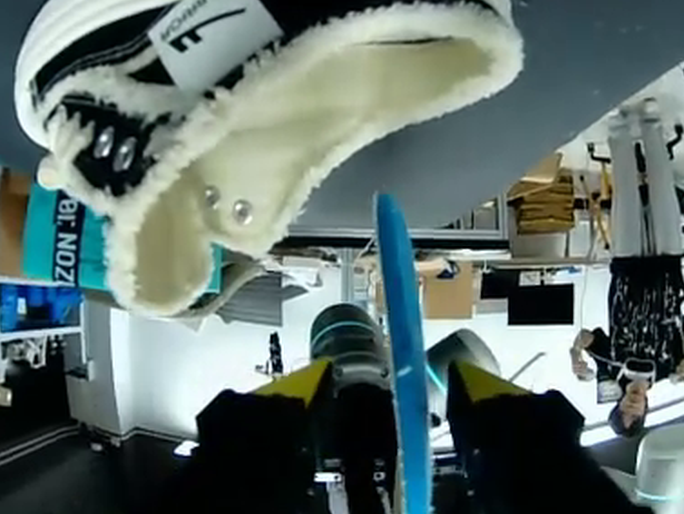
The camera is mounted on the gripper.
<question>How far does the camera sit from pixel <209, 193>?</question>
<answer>Approx. 17.3cm.</answer>
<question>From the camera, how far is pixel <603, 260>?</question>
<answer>Approx. 234.4cm.</answer>
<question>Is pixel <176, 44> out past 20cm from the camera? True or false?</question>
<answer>False.</answer>
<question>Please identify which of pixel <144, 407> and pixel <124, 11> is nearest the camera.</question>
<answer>Pixel <124, 11>.</answer>
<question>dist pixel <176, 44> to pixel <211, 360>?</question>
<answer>Approx. 374.1cm.</answer>
